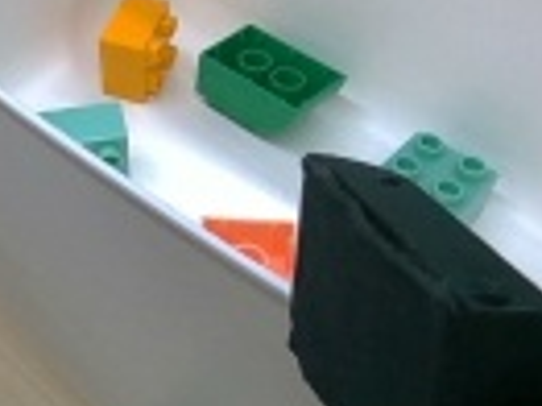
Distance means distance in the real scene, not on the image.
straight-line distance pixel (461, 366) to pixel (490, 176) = 269 mm.
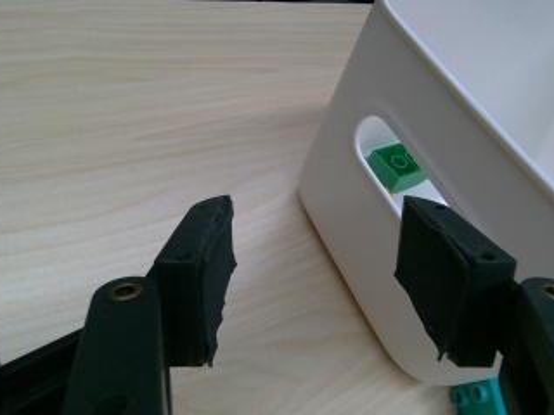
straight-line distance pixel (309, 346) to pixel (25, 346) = 145 mm.
